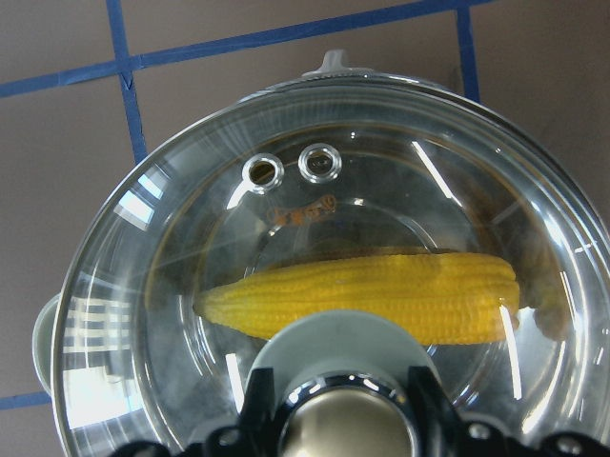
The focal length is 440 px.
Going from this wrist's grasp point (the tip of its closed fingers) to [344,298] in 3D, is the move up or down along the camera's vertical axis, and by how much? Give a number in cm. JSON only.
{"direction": "up", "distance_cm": 2.1}

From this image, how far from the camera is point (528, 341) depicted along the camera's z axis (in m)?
0.224

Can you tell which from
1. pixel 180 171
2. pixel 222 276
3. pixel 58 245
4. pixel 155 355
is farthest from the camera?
pixel 58 245

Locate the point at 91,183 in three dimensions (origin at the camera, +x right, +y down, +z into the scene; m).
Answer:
(-0.164, -0.032, 0.327)

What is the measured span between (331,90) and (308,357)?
10.8 centimetres

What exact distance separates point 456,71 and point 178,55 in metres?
0.196

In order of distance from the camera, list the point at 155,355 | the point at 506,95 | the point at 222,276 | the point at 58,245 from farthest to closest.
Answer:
the point at 58,245
the point at 506,95
the point at 222,276
the point at 155,355

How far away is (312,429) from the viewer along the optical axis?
0.420ft

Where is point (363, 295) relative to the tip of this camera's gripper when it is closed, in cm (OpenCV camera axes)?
(1.7, -2.3, 7.2)

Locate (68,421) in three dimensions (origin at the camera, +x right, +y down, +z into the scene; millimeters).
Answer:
(-106, 86, 191)

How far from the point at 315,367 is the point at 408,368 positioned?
0.032 meters

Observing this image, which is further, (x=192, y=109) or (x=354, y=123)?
(x=192, y=109)

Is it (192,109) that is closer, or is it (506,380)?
(506,380)

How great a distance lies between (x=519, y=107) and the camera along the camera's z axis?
0.307 meters

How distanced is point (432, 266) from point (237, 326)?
111mm

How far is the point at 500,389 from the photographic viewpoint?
241mm

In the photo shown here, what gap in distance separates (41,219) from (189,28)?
181 millimetres

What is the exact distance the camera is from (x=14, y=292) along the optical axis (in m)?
0.339

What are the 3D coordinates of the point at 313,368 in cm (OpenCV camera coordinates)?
(0.1, 4.6, 14.0)

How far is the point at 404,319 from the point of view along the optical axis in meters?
0.228

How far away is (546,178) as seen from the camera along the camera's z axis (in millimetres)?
182

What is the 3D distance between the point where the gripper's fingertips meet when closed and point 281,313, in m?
0.082

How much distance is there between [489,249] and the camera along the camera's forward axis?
0.237 m

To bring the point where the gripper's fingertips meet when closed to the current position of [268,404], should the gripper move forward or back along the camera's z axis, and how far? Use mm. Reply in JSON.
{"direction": "back", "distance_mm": 27}

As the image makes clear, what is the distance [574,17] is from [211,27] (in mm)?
251

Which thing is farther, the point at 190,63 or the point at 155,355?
the point at 190,63

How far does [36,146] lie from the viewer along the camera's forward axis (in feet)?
1.071
